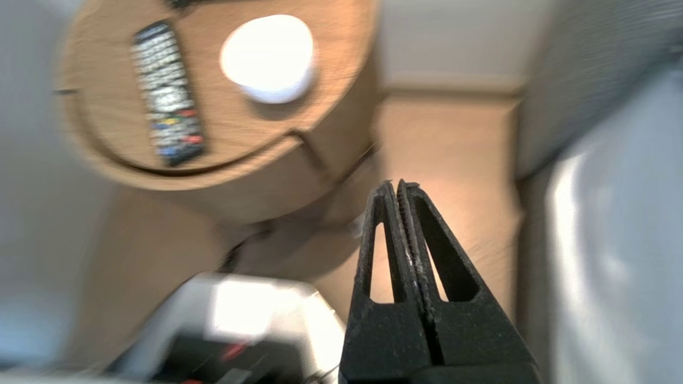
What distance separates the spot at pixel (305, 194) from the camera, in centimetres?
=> 45.7 cm.
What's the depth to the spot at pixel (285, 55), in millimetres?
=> 356 mm.
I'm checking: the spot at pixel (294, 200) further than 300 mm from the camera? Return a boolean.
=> True
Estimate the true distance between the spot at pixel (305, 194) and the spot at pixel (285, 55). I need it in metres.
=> 0.177 m.
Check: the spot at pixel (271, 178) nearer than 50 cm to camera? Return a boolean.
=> True
